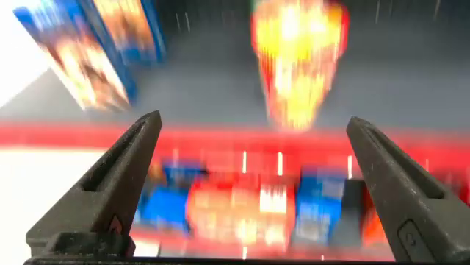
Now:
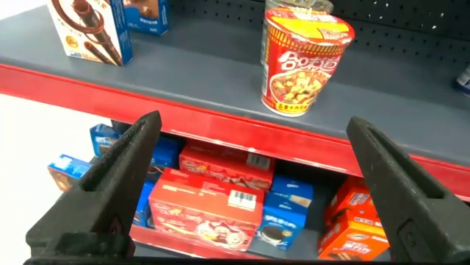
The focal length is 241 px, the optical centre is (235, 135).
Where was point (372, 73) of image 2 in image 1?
[384, 47]
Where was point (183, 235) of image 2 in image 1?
[223, 241]
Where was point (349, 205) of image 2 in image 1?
hidden
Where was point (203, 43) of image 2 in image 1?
[201, 59]
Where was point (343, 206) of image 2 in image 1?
hidden
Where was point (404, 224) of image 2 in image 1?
on the gripper
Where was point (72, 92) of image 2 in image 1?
[90, 140]
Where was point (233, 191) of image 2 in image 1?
[262, 193]
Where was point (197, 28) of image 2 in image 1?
[194, 42]
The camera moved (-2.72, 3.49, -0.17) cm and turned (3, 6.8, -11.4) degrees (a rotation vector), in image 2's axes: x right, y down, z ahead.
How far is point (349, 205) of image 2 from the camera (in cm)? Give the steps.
Match in image 1: hidden, so can't triangulate
Depth by eye ≈ 56.7 cm
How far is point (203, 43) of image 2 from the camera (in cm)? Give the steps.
Match in image 1: (201, 59)
Lens distortion: small
Without the rotation = (201, 59) rotated by (-3, -6.8, 11.4) degrees = (187, 63)
Parallax in y = 63 - 43 = 20 px
Pixels from centre = 63 - 135 = -72 px
Depth = (focal length × move down - pixels from centre × move ahead) / parallax = (241 × 3.49 - (-72) × (-0.17)) / 20 = (841.09 - 12.24) / 20 = 828.85 / 20 = 41.4 cm
